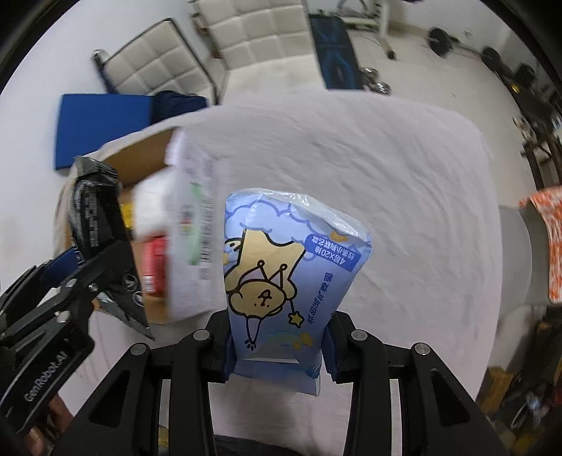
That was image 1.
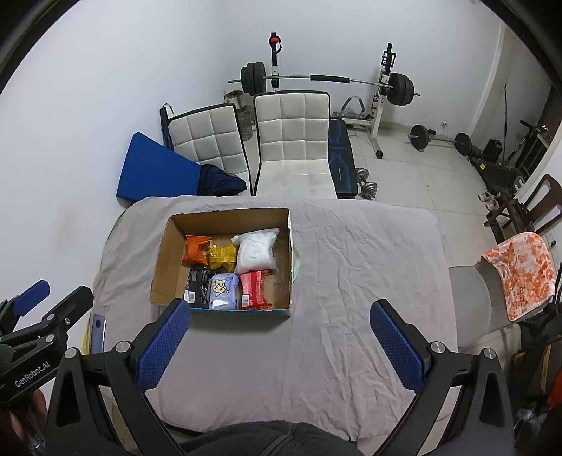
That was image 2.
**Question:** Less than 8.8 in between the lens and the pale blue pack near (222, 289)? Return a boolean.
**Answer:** False

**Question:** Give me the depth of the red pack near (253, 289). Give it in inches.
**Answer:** 19.9 in.

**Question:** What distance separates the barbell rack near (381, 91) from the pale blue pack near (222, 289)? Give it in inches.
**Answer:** 80.6 in.

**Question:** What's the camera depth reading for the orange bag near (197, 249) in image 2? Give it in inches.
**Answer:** 21.8 in.

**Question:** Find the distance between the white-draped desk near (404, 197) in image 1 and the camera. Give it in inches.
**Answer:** 11.1 in.

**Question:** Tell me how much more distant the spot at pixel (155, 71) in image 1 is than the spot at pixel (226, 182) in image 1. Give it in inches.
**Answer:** 10.2 in.

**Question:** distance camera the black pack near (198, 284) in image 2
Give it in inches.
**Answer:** 20.9 in.

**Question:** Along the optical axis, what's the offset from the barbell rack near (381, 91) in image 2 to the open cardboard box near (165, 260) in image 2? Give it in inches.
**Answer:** -37.4 in.

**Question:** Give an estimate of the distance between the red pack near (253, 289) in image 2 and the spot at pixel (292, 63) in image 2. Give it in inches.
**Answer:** 79.7 in.

